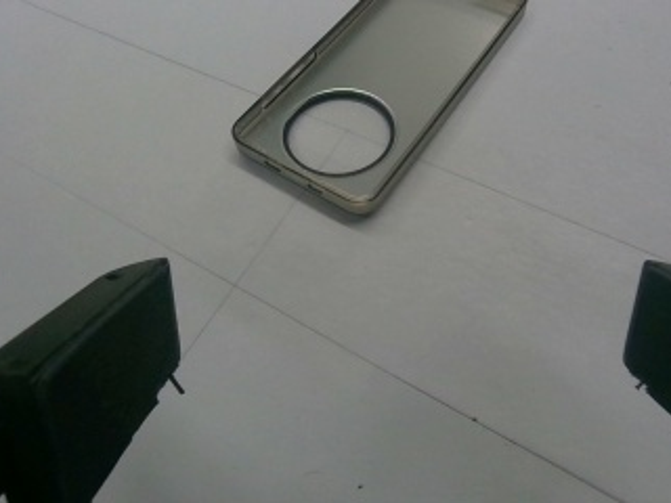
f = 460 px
- Which is closest to the camera between the surface at [82, 382] and the phone case at [376, 95]?
= surface at [82, 382]
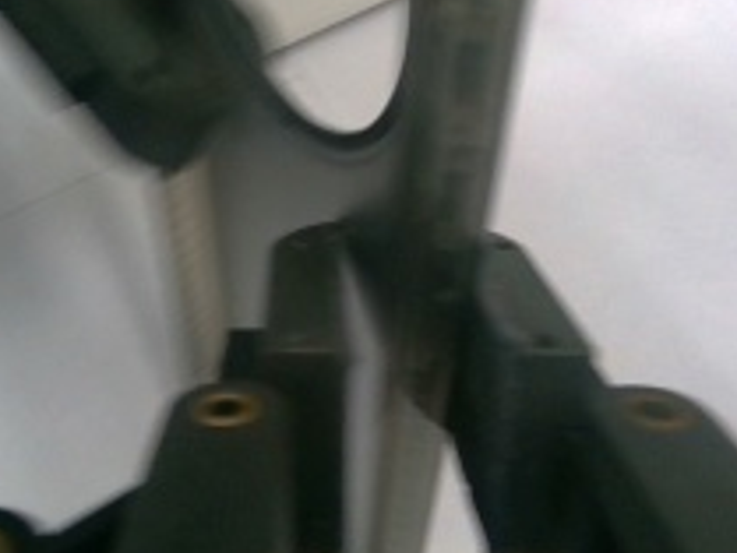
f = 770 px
- Which is closest to the camera between the plate at [474, 61] and the surface at [632, 241]?
= plate at [474, 61]
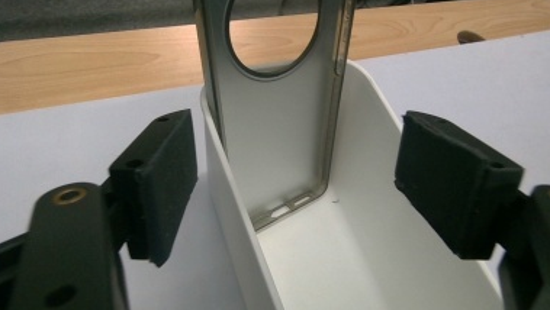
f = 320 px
- Which is closest to the camera between the surface at [452, 294] and the surface at [129, 225]?
= surface at [129, 225]
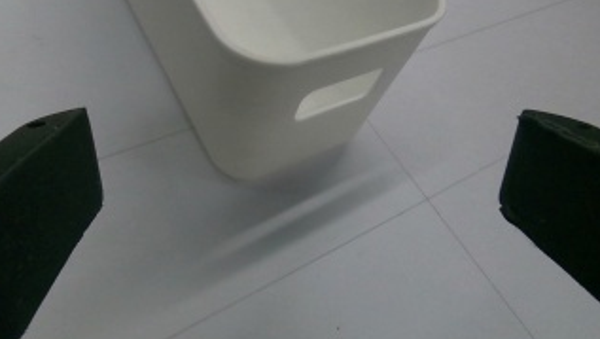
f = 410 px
- Which is closest to the camera between the bin at [300, 36] and the surface at [343, 188]?
= surface at [343, 188]
